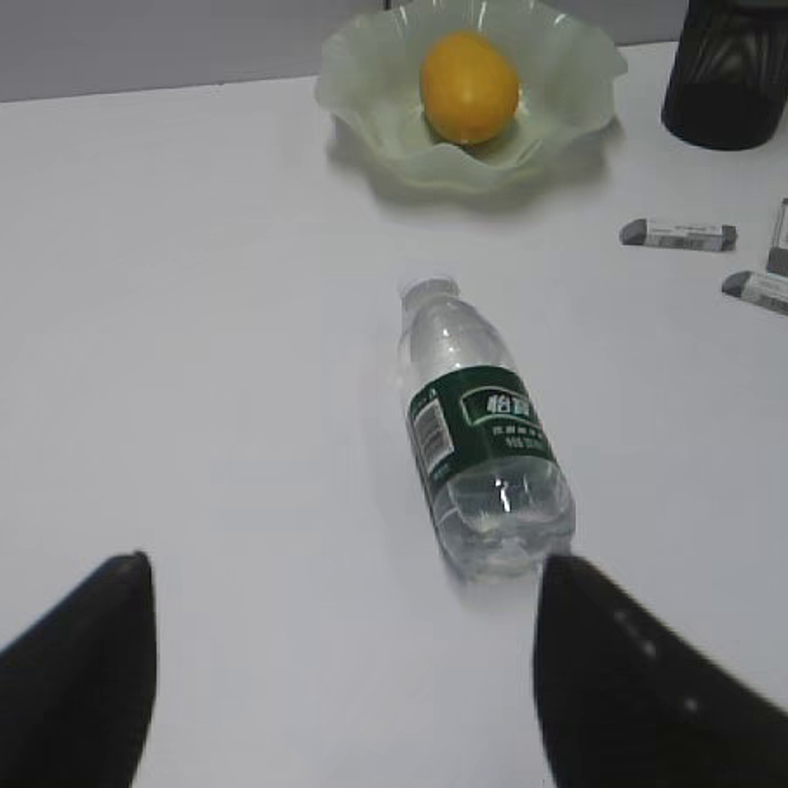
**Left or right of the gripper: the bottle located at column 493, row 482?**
Confirmed: right.

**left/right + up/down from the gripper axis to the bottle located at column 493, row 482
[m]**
Move the gripper 0.069 m to the right and 0.093 m down.

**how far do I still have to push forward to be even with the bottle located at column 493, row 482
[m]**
Something like 0.227 m.

